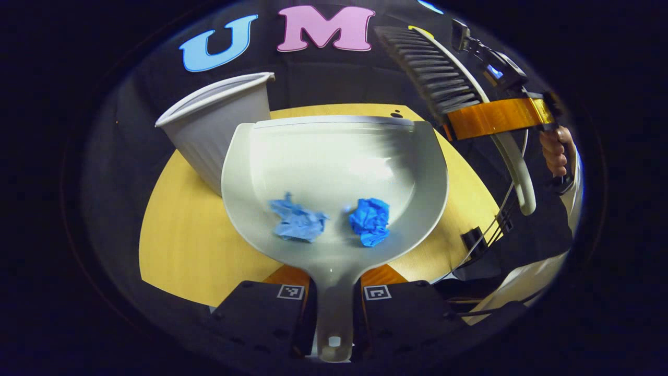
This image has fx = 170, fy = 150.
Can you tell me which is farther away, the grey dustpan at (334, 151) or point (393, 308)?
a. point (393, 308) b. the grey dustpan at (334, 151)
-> b
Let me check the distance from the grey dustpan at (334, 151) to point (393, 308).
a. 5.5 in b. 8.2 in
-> a
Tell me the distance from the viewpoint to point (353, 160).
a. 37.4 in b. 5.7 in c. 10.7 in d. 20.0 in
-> b
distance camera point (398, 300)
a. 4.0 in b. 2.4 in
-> b
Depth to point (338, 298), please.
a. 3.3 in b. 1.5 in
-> a
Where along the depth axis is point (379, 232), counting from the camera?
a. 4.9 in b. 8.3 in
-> a
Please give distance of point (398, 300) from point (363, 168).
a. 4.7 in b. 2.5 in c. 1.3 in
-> a
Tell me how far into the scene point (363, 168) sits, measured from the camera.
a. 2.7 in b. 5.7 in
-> b
